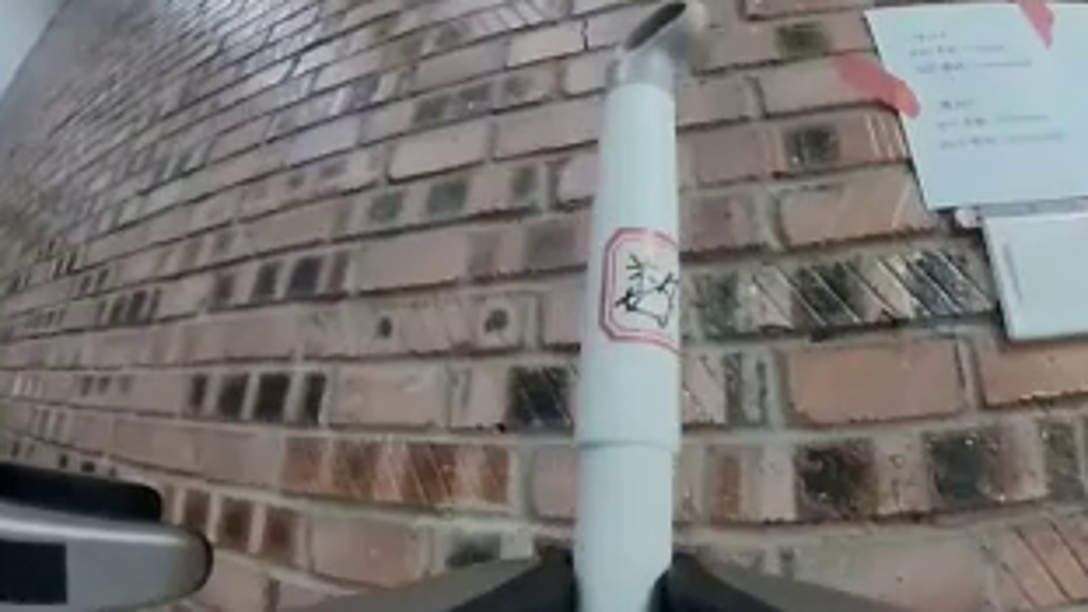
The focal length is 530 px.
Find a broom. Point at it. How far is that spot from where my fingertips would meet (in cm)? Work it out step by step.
Where the fingertips would meet: pixel (591, 551), depth ≈ 10.7 cm
Broom: pixel (620, 431), depth ≈ 10.9 cm
Forward = object depth − fingertip depth = 10.9 − 10.7 = 0.2 cm
Right of the fingertips ≈ 0.6 cm
Down from the fingertips ≈ -2.6 cm
Total distance = √(forward² + right² + down²) = √(0.2² + 0.6² + (-2.6)²) = 2.7 cm
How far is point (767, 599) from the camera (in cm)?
8.6
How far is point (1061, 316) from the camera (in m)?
0.287
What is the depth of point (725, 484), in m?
0.315
